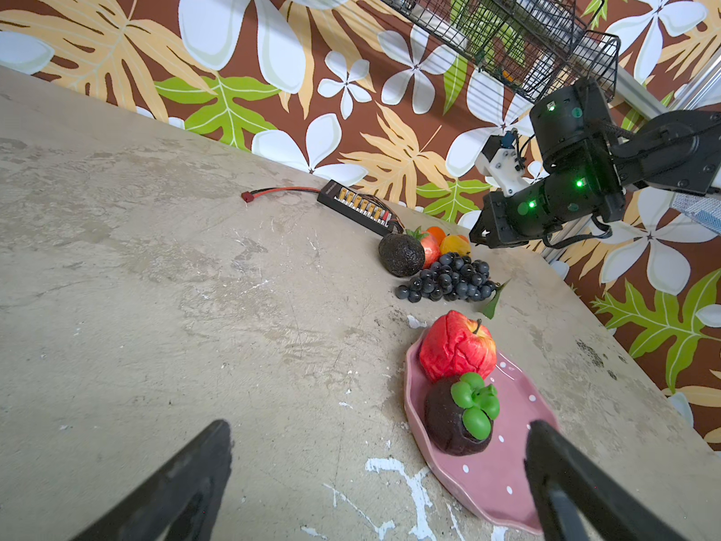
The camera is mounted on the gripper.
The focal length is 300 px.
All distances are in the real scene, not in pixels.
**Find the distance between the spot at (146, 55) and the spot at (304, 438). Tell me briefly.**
About 56.4 centimeters apart.

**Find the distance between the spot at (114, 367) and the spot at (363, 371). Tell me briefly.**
About 19.8 centimeters apart.

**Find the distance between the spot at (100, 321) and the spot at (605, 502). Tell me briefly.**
About 31.1 centimeters apart.

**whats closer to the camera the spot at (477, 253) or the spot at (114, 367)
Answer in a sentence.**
It's the spot at (114, 367).

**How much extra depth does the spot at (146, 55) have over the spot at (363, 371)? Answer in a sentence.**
The spot at (146, 55) is 17.0 centimeters farther back.

